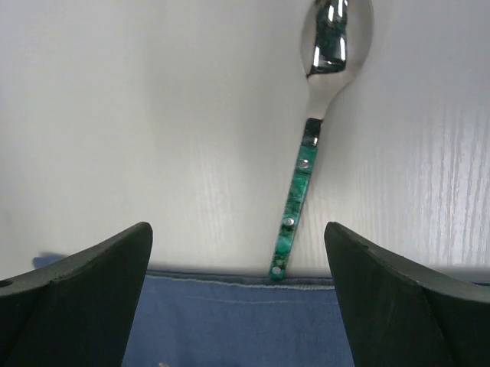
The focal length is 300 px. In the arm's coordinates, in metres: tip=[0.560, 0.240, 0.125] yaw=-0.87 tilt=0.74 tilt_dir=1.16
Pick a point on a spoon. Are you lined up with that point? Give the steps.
Spoon: at (338, 30)
Where the gripper would land if lowered straight down: (282, 188)
Error right in the picture ≈ 0.034 m
Error up in the picture ≈ 0.106 m
Picture right, in the arm's axes = (cos(yaw), sin(yaw)) = (cos(-0.87), sin(-0.87)) = (0.645, -0.764)
Picture up, in the arm's axes = (-sin(yaw), cos(yaw)) = (0.764, 0.645)
Move = error right · picture right + error up · picture up = 0.034 · (0.645, -0.764) + 0.106 · (0.764, 0.645) = (0.103, 0.042) m
Goal = tip + move = (0.560, 0.240) + (0.103, 0.042) = (0.663, 0.282) m
Length of the move = √(0.103² + 0.042²) = 0.111 m
Lined up (within 0.02 m)? 0.111 ≥ 0.02, so no
